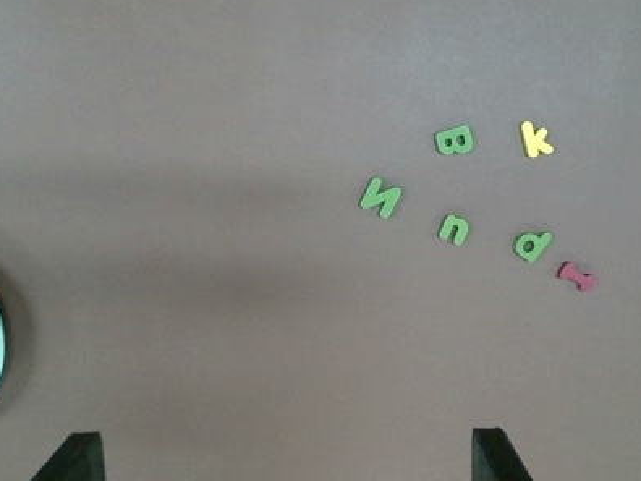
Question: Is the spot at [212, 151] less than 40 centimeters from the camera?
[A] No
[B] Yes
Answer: A

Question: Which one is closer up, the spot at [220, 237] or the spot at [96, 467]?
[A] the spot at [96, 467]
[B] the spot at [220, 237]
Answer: A

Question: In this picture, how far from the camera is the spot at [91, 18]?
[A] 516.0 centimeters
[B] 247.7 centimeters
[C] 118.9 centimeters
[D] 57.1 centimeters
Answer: D

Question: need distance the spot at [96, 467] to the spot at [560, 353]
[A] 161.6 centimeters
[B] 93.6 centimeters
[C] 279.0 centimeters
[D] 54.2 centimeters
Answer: D

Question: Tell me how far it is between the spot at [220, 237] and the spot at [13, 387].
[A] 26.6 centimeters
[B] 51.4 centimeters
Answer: A

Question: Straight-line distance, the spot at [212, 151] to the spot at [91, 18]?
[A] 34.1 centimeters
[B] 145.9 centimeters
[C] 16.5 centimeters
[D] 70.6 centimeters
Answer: C

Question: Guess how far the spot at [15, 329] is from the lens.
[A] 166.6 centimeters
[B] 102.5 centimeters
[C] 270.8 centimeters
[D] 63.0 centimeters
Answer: D

